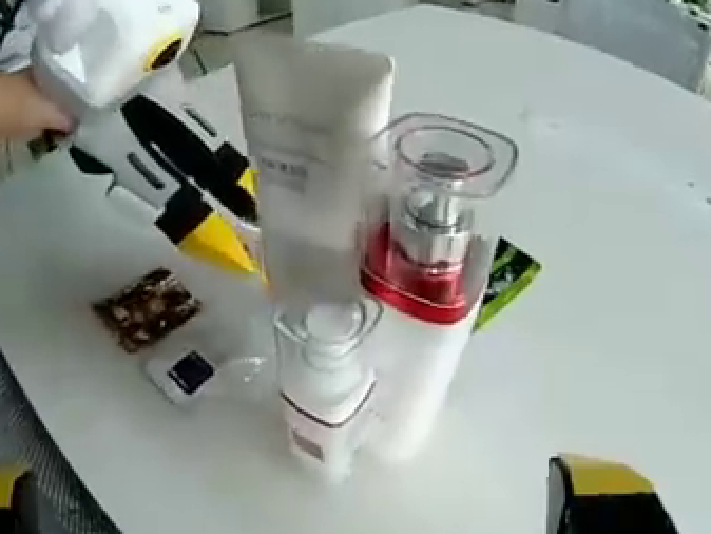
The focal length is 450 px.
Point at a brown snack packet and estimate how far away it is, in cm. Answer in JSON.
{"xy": [148, 304], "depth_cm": 29.9}
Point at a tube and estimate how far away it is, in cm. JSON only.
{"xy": [313, 169], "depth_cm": 13.9}
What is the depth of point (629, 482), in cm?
7.2
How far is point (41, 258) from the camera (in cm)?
34.9
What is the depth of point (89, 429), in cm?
23.3
